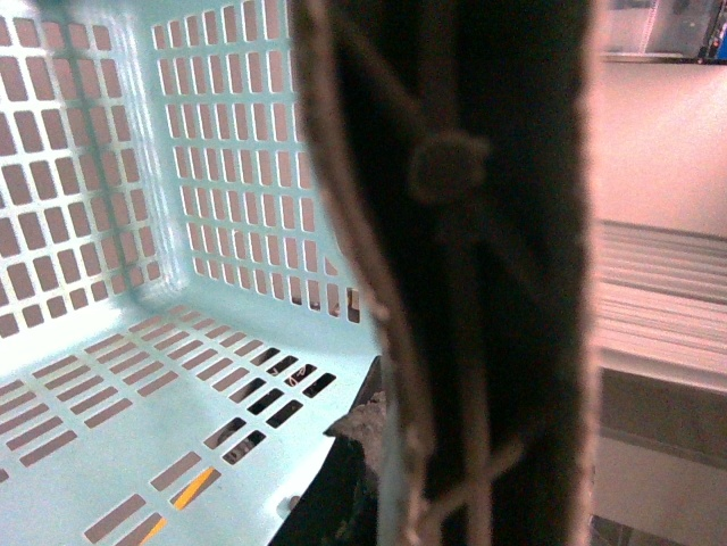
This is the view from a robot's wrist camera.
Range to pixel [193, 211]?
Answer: I'd estimate 31.5 centimeters.
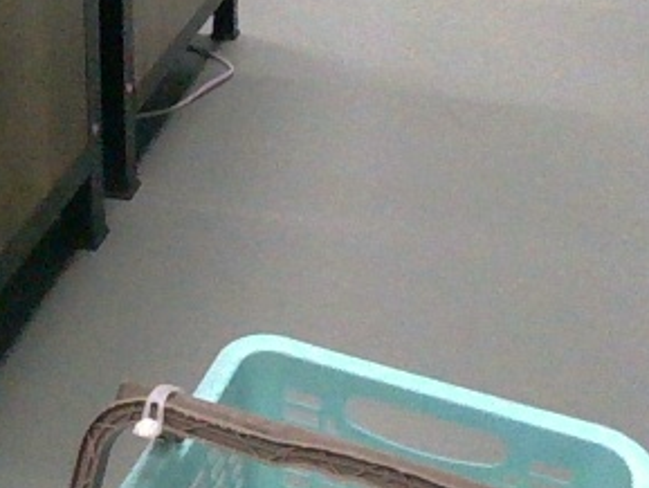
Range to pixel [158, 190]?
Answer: I'd estimate 114.3 centimeters.
